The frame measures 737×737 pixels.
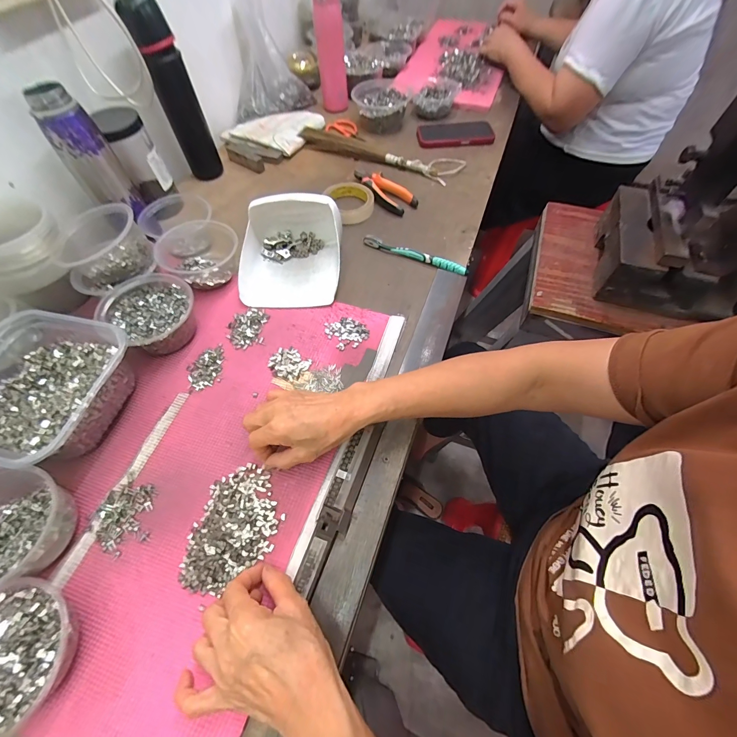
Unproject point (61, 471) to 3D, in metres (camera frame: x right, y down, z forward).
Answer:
(-0.348, 0.117, 0.384)

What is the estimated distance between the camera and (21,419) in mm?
382

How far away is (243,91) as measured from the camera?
795 mm

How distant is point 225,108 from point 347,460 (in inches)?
34.54

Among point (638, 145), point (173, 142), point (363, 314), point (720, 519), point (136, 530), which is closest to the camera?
point (720, 519)

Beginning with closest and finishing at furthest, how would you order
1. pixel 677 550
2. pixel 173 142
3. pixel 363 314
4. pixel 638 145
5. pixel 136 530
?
1. pixel 677 550
2. pixel 136 530
3. pixel 363 314
4. pixel 173 142
5. pixel 638 145

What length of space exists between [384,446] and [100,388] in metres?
0.33

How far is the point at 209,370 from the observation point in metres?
0.45

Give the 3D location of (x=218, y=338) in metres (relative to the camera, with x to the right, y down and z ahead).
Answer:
(-0.215, -0.044, 0.484)

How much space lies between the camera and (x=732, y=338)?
24.0 centimetres

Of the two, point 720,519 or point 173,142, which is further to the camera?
point 173,142

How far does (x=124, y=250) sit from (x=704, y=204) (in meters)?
0.81

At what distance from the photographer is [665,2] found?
0.68m

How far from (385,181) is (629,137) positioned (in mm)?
737

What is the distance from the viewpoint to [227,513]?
1.179 ft

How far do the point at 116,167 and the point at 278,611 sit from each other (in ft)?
2.11

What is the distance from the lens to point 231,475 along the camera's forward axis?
0.38 metres

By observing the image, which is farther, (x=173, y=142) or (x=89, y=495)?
(x=173, y=142)

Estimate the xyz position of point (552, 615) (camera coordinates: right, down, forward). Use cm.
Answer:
(18.8, 25.3, 34.7)

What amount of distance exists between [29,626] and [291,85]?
1.05 m

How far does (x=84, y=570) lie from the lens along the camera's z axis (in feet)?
1.12

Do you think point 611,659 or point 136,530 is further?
point 136,530

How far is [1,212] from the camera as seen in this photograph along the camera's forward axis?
1.480 ft
